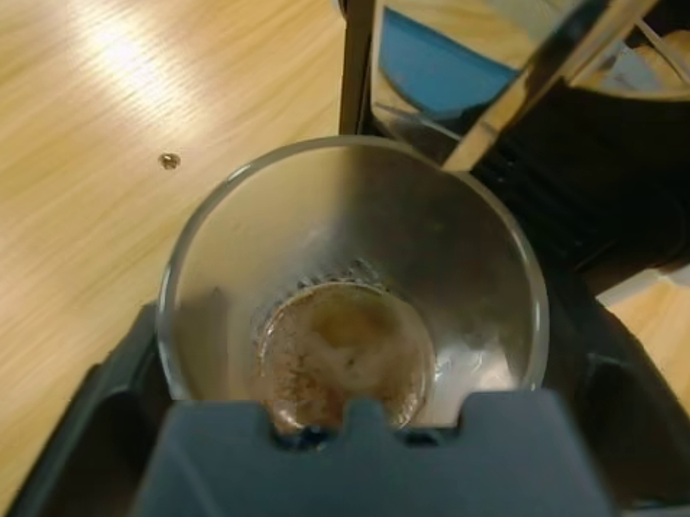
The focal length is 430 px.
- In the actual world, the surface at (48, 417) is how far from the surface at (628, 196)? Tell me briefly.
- The surface at (48, 417) and the surface at (628, 196) sit about 20.0 cm from each other.
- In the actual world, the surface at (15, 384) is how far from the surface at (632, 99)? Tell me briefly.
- The surface at (15, 384) and the surface at (632, 99) sit about 21.3 cm from each other.
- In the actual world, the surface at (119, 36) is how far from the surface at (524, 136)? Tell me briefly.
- The surface at (119, 36) and the surface at (524, 136) sit about 24.3 cm from each other.
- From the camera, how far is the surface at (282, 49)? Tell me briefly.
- Looking through the camera, the surface at (282, 49) is about 25.4 cm away.
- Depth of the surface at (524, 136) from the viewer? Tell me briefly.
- Seen from the camera, the surface at (524, 136) lies at a depth of 8.4 cm.
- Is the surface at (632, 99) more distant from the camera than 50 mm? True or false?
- True
